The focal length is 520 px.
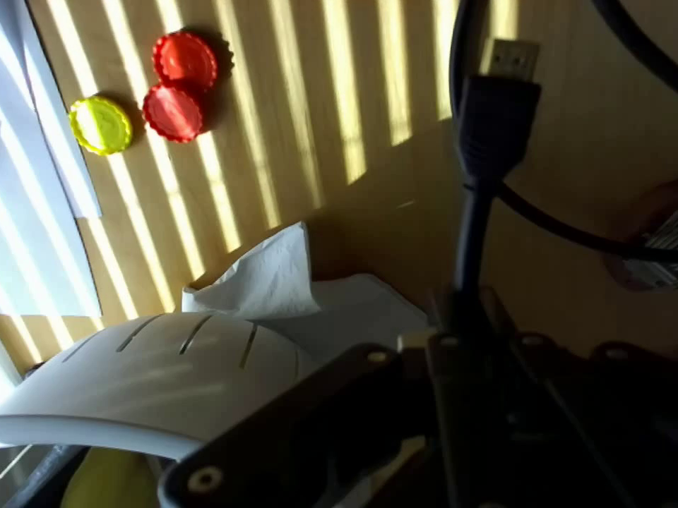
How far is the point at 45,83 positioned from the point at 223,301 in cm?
15.0

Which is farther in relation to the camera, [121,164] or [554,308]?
[554,308]

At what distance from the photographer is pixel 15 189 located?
1.029 ft

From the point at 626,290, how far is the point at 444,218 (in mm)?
127

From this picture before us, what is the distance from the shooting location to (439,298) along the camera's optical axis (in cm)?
15.5

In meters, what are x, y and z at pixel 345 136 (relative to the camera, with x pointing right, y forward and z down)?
(0.004, 0.283, -0.064)

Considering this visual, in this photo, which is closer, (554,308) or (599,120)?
(599,120)

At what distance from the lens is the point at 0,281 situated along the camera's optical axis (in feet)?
1.15

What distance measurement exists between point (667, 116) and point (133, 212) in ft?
0.99

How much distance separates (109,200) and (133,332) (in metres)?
0.10

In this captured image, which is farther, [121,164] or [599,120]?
[121,164]

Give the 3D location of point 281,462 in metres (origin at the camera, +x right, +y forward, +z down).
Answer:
(-0.010, 0.089, 0.036)

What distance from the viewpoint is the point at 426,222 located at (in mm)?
304

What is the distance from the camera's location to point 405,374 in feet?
0.40

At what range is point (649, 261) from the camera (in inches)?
10.93

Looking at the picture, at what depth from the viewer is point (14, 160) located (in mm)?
305

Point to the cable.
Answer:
(472, 243)

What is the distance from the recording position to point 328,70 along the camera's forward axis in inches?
10.48
